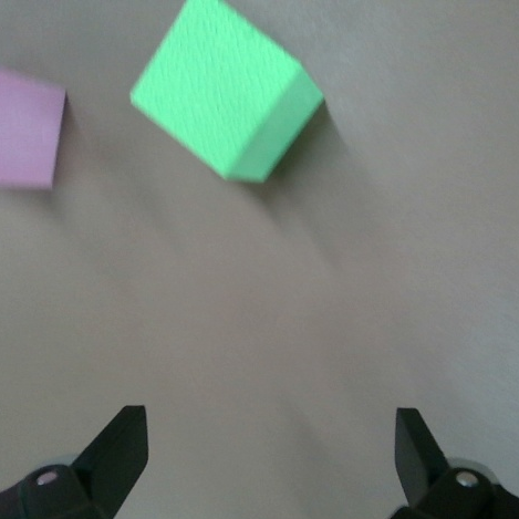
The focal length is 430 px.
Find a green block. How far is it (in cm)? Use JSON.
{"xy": [221, 87], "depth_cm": 19.3}
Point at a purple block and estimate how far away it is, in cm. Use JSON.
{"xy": [0, 115], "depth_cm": 23.6}
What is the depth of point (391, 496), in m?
0.274
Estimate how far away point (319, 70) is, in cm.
24.0
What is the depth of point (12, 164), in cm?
25.3
